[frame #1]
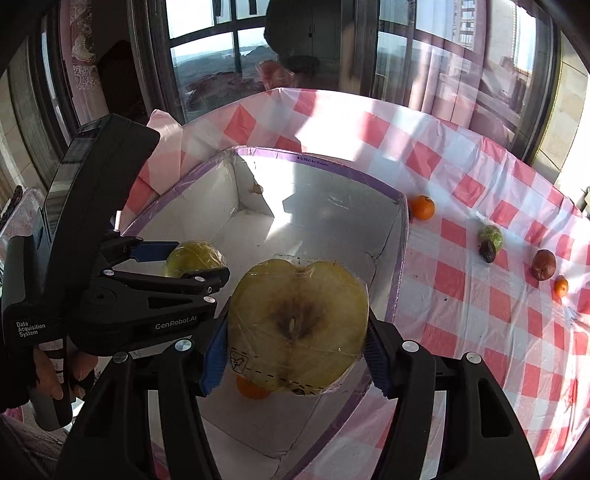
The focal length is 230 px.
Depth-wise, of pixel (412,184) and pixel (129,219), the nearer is pixel (129,219).
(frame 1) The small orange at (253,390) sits 182 mm from the camera.
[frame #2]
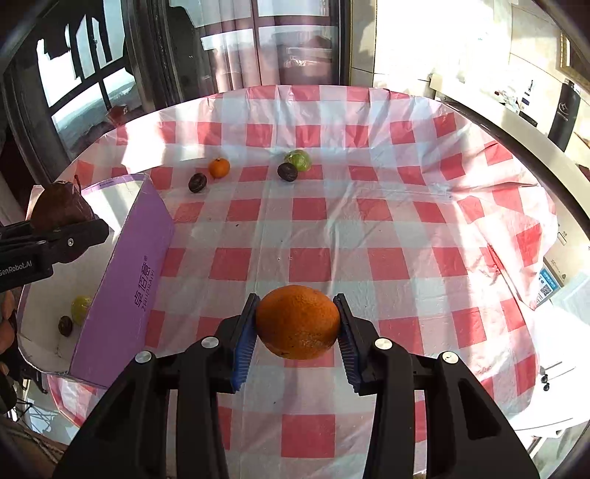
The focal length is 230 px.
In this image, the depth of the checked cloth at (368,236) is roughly 337 mm.
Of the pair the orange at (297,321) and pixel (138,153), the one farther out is pixel (138,153).
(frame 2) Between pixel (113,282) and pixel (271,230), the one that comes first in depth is pixel (113,282).
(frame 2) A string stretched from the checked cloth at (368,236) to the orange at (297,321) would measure 277 mm.
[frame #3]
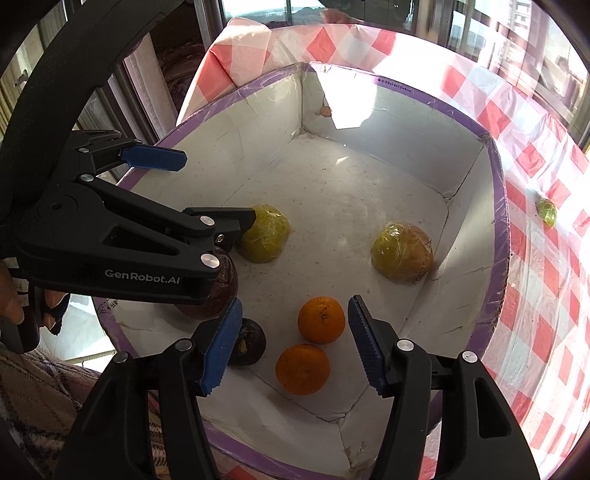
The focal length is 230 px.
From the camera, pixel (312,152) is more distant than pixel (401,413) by 254 mm.
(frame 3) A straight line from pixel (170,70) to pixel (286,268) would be 1864 mm long.
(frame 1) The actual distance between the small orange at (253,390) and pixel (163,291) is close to 131 mm.
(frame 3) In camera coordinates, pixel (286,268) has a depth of 222 mm.
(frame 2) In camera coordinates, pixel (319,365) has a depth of 227 mm.
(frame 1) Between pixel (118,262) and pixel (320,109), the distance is 379 mm.
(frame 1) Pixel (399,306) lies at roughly 264 mm from the camera.
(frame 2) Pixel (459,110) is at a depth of 437 mm.
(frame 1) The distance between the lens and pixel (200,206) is 292 mm.
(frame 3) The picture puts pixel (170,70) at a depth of 1129 mm.
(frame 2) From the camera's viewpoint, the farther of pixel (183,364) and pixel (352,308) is pixel (352,308).
